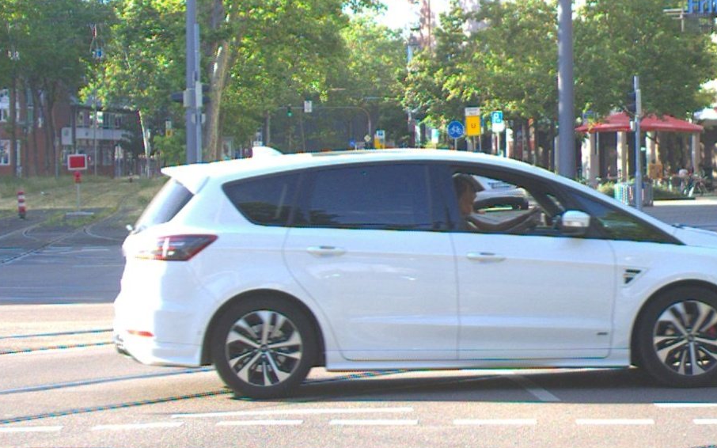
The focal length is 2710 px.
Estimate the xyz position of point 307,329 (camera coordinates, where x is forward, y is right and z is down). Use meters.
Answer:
(18.00, -0.34, 0.70)

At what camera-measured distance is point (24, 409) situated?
17.6 metres

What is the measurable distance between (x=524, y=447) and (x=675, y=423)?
1.51 metres

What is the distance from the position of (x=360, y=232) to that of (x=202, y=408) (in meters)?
1.60

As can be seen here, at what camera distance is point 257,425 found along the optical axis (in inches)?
634

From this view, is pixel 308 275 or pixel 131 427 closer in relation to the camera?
pixel 131 427

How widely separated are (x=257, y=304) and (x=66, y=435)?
2360 millimetres

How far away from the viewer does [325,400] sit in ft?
59.1

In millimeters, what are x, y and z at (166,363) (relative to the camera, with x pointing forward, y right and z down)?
(17920, -1266, 916)

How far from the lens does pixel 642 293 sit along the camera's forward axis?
59.3ft

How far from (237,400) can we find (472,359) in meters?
1.58

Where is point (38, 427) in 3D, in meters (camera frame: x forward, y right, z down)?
(16.52, -1.94, 1.22)

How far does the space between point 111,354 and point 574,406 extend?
3.14 m

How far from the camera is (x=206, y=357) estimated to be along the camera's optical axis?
1789 cm

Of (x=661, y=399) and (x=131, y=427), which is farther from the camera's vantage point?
(x=661, y=399)

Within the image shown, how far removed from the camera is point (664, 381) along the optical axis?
18127 millimetres

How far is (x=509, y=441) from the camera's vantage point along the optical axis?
15130 millimetres

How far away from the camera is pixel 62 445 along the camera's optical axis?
50.1ft

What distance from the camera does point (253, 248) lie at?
59.0 ft

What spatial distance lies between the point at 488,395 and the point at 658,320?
124 centimetres

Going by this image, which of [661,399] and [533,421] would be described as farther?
[661,399]
